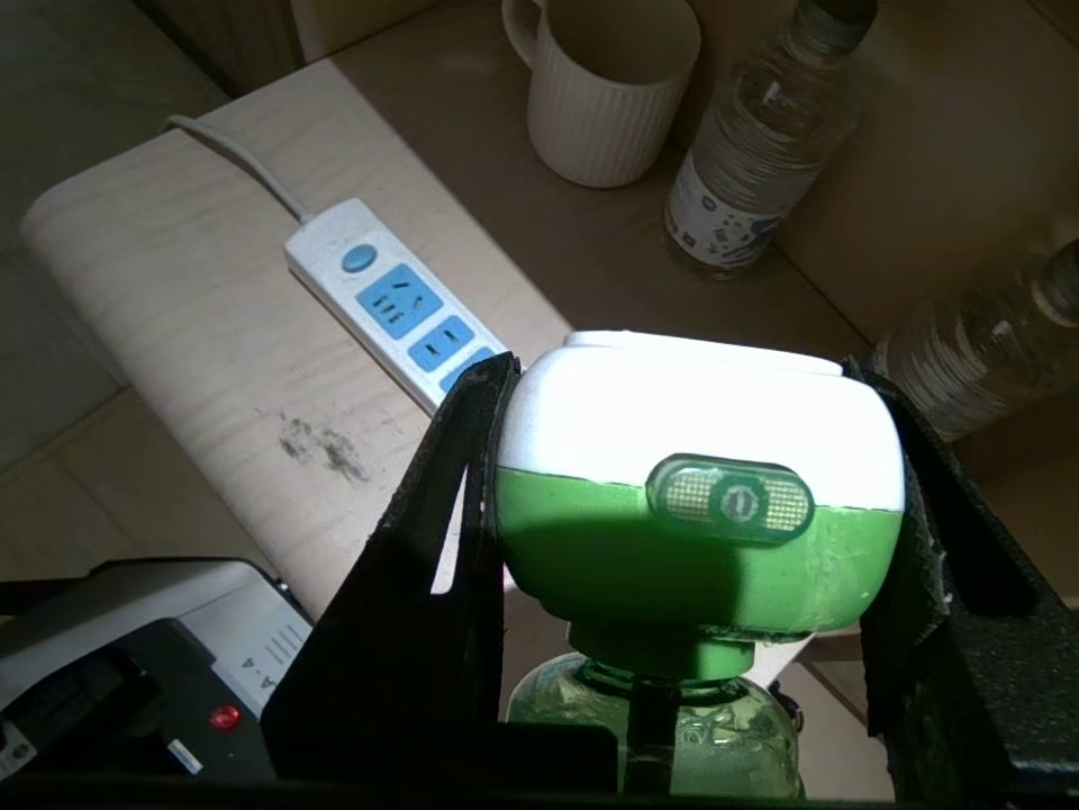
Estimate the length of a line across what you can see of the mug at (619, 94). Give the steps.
True span ≈ 9.3 cm
Endpoints: (528, 94), (683, 94)
Span in pixels = 683 − 528 = 155 px
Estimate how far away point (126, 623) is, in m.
0.774
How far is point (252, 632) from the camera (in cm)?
80.3
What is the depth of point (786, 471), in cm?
7.5
